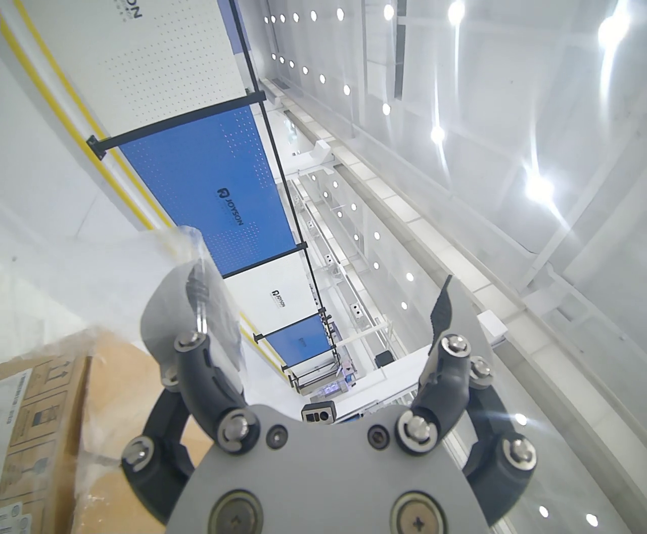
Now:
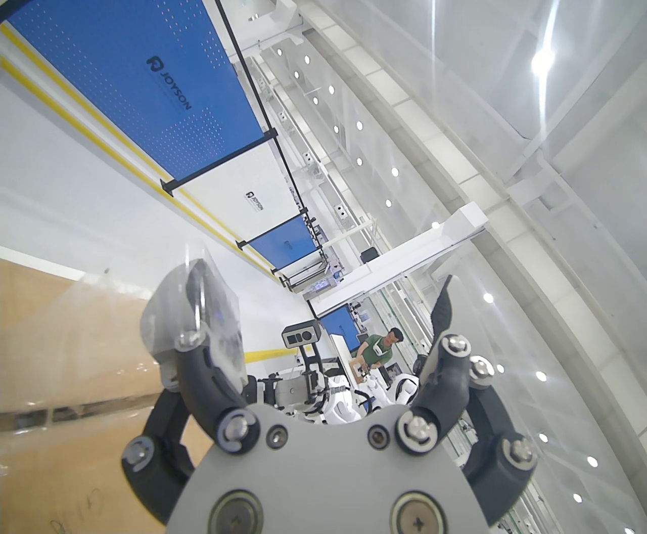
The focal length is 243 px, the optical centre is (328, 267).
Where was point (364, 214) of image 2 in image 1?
[380, 315]
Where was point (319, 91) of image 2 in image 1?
[343, 208]
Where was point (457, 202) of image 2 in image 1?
[473, 309]
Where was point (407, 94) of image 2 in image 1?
[418, 214]
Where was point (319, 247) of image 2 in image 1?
[333, 346]
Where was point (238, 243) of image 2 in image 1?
[255, 337]
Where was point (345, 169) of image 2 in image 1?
[362, 271]
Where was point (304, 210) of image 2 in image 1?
[322, 309]
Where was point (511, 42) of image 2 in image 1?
[508, 175]
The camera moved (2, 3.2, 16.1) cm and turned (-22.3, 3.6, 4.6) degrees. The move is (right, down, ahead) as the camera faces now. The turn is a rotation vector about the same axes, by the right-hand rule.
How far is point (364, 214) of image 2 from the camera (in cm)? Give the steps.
Same point in image 1: (380, 315)
Lens distortion: small
Without the rotation = (380, 315) rotated by (22.3, -3.6, -4.6) degrees = (364, 216)
Shift in y = 216 − 214 = 2 px, too small to triangulate
Depth ≈ 817.7 cm
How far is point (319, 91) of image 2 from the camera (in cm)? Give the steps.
Same point in image 1: (343, 208)
Lens distortion: small
Without the rotation = (343, 208) rotated by (22.3, -3.6, -4.6) degrees = (319, 90)
Shift in y = 90 − 91 = -1 px, too small to triangulate
Depth ≈ 856.3 cm
